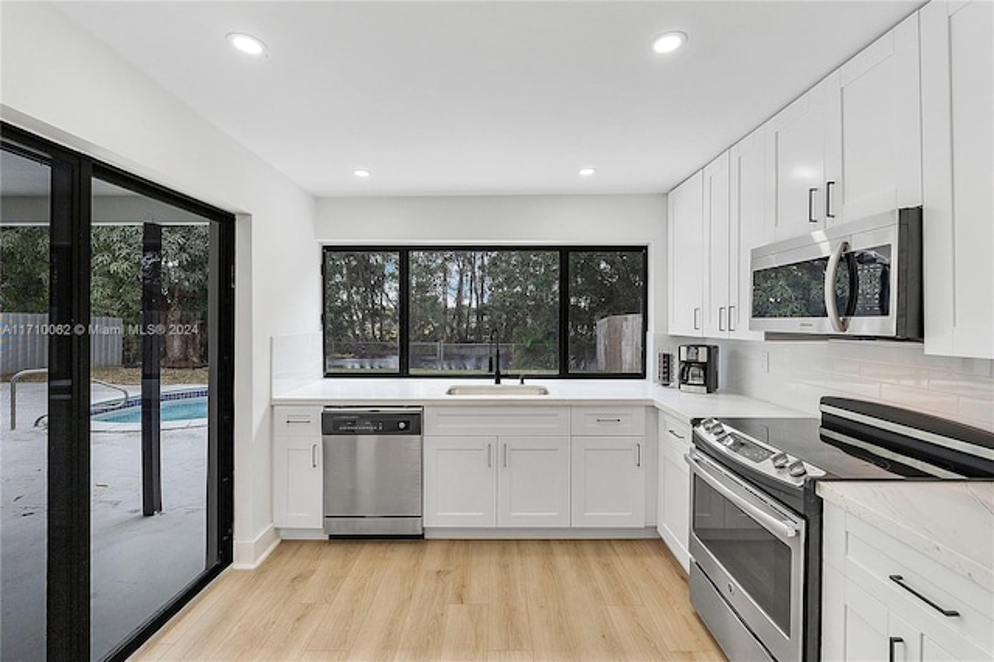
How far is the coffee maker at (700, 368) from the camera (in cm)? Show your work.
Opposite edges: (698, 344), (698, 392)
True size ~ 31.5 cm
Size in pixels = 392 - 344 = 48 px
Focal length ~ 540 px
Distance from the camera = focal length * true size / size in pixels = 540 * 31.5 / 48 = 354.4 cm
